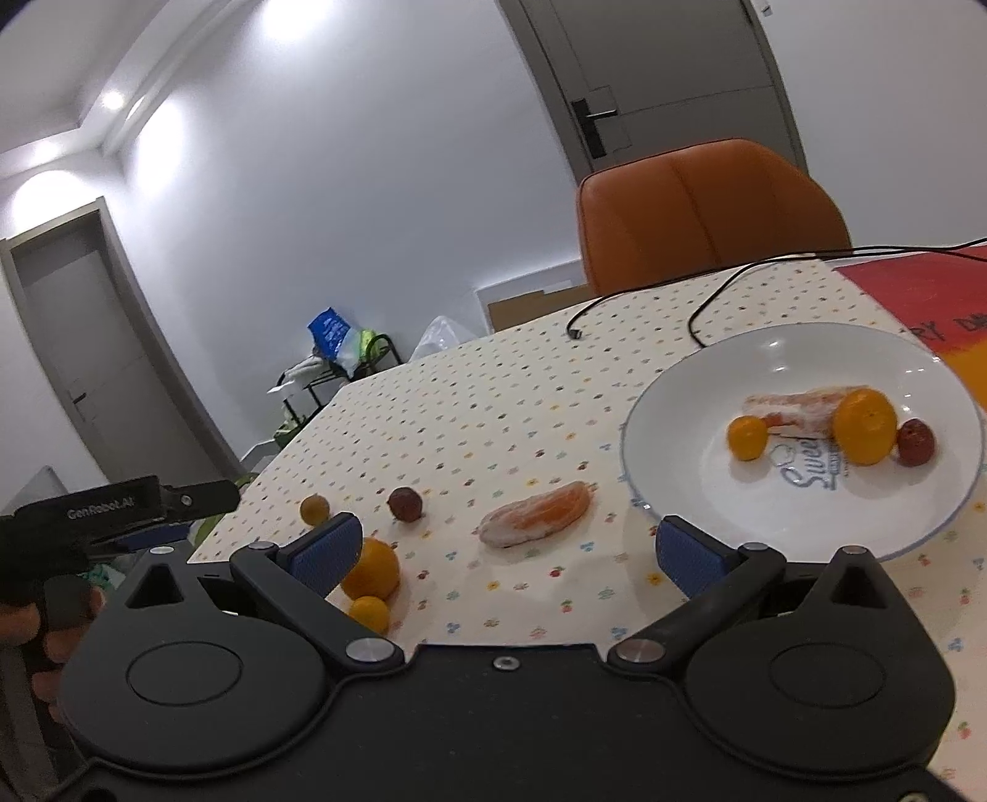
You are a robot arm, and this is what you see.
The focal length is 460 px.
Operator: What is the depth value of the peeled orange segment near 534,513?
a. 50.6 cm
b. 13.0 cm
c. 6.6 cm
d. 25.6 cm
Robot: d
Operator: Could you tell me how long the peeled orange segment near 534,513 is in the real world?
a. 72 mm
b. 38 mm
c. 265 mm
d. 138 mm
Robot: a
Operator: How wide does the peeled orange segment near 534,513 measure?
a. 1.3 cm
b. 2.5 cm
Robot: b
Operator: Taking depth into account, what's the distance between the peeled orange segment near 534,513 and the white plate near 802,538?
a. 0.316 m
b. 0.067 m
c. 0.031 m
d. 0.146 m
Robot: d
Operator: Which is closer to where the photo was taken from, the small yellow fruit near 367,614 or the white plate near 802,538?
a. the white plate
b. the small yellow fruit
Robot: a
